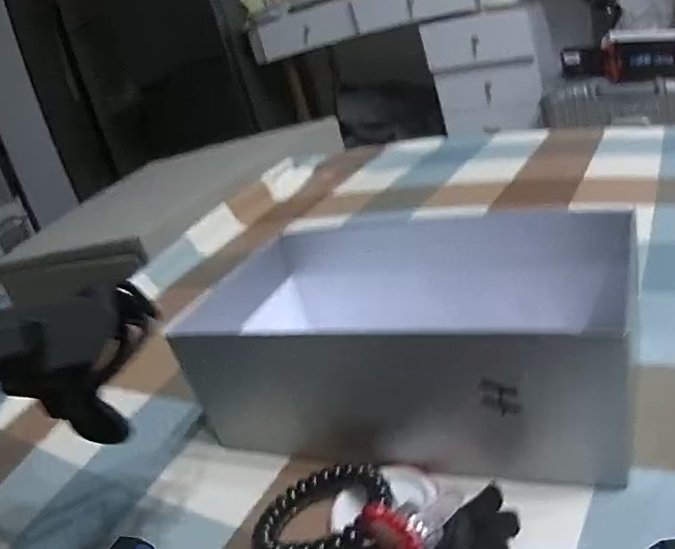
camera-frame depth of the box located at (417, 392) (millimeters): 187
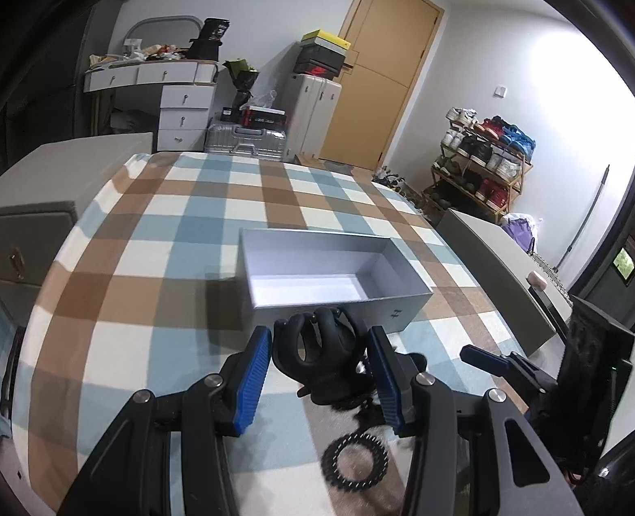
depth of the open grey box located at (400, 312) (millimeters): 236
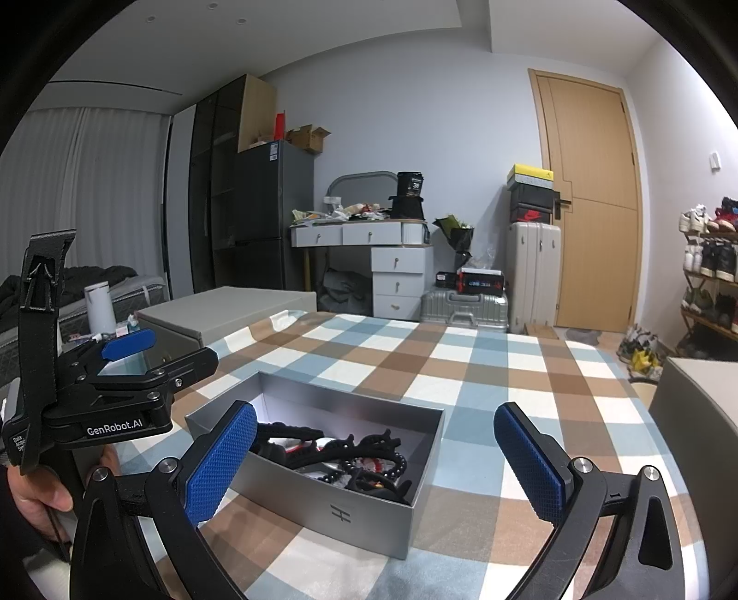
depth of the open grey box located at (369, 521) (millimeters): 130
